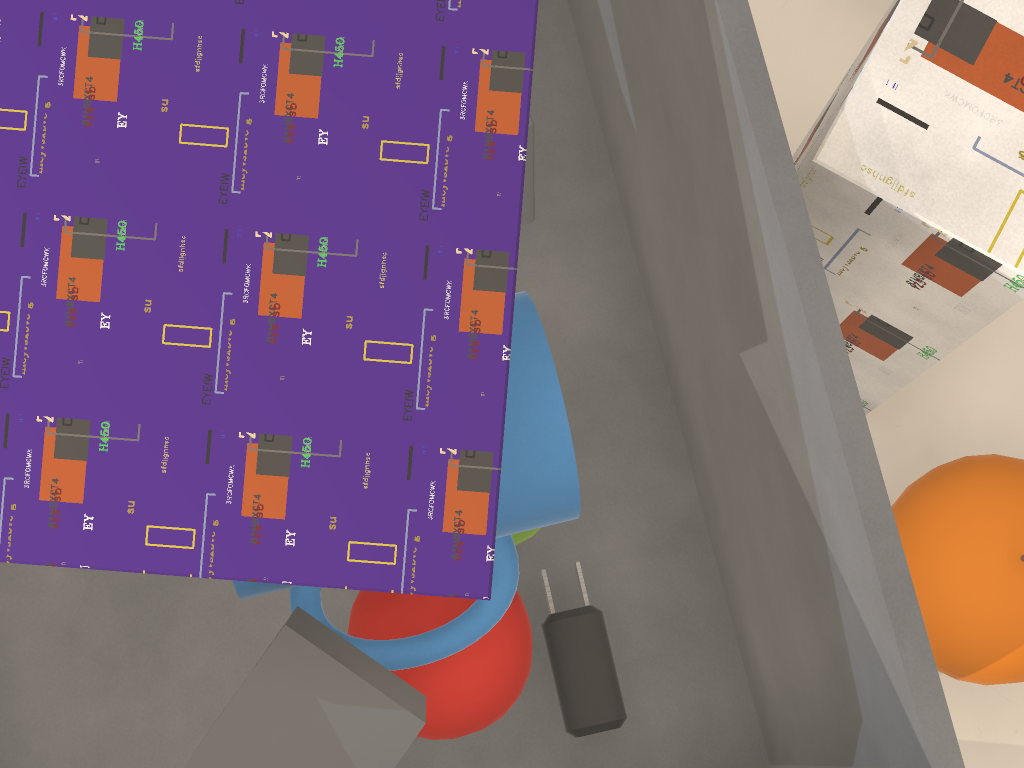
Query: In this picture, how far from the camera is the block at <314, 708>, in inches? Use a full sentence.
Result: From the viewpoint of this photo, the block at <314, 708> is 21.7in away.
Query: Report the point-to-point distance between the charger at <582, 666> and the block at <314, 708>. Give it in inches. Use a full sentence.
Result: The segment joining the charger at <582, 666> and the block at <314, 708> has a length of 5.9in.
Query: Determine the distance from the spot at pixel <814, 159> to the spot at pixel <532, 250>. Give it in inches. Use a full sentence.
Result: The straight-line distance between the spot at pixel <814, 159> and the spot at pixel <532, 250> is 8.7in.
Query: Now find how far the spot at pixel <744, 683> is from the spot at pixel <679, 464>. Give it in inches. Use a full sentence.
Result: The distance of the spot at pixel <679, 464> from the spot at pixel <744, 683> is about 3.3in.
